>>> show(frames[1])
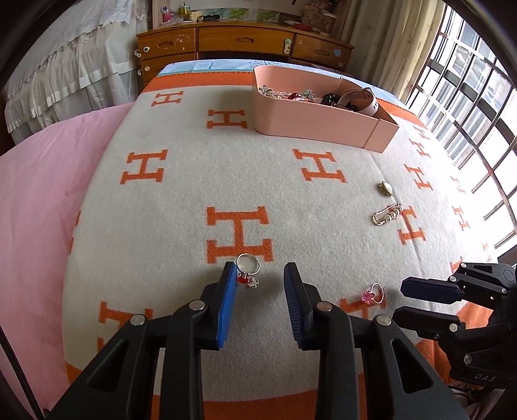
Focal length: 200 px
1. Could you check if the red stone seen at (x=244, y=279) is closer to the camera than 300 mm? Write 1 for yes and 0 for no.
1
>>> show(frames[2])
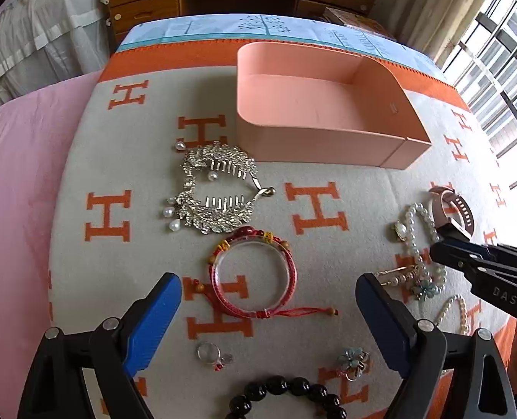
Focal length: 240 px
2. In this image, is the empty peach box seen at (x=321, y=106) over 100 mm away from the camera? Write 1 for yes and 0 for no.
1
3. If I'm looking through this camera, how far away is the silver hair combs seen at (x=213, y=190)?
About 184 mm from the camera.
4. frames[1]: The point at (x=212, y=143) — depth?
Approximately 188 mm.
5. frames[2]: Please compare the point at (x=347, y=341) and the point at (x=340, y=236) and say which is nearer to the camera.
The closer one is the point at (x=347, y=341).
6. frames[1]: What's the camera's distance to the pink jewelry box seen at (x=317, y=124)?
It's about 191 mm away.
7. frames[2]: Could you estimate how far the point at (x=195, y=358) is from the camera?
It's roughly 137 mm from the lens.
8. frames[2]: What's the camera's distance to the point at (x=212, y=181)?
Roughly 187 mm from the viewpoint.
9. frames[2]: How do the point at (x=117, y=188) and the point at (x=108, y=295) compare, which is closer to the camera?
That's the point at (x=108, y=295).
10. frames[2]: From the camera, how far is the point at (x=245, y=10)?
That's 919 mm.
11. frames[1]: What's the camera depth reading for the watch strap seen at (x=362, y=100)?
Estimated at 241 mm.
